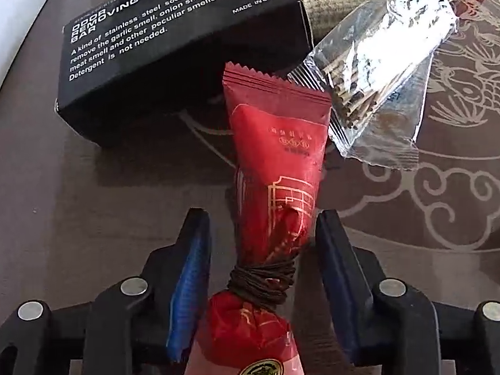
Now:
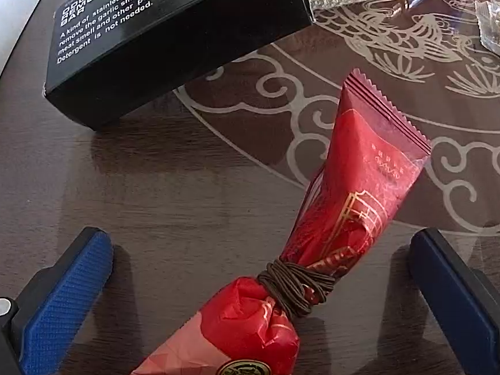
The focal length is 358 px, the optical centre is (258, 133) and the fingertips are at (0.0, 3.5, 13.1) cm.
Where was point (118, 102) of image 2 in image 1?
[126, 120]
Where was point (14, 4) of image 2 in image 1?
[16, 14]
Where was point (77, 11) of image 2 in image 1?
[88, 29]
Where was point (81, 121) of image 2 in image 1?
[88, 137]
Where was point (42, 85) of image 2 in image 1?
[52, 101]
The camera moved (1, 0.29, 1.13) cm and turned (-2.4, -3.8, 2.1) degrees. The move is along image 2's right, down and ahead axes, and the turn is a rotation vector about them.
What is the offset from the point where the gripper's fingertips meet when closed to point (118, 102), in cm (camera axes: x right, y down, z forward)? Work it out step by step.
In image 1: (126, 120)
Lens distortion: small
Corrected for the turn = (126, 120) rotated by (2.4, 3.8, -2.1) degrees = (151, 110)
Parallax in x = 151 - 118 = 33 px
Pixels from centre = 151 - 258 = -107 px
Depth = (focal length × move right - pixels from centre × move ahead) / parallax = (358 × 1 - (-107) × 1.13) / 33 = (358 - (-120.91)) / 33 = 478.91 / 33 = 14.5 cm
Right of the camera ≈ -6.0 cm
Down from the camera ≈ -1.4 cm
Offset = (right, down, depth) - fingertips = (-6.0, -1.4, 14.5) - (0.0, 3.5, 13.1) = (-6.0, -4.9, 1.4) cm
Would closing now pinch that exact spot? no
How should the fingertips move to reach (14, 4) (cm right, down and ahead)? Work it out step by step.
In image 1: (16, 14)
Lens distortion: too large to triangulate
Estimated depth ≈ 18.2 cm
Right of the camera ≈ -15.9 cm
Down from the camera ≈ -8.4 cm
Offset = (right, down, depth) - fingertips = (-15.9, -8.4, 18.2) - (0.0, 3.5, 13.1) = (-15.9, -11.9, 5.1) cm
Would closing now pinch that exact spot? no
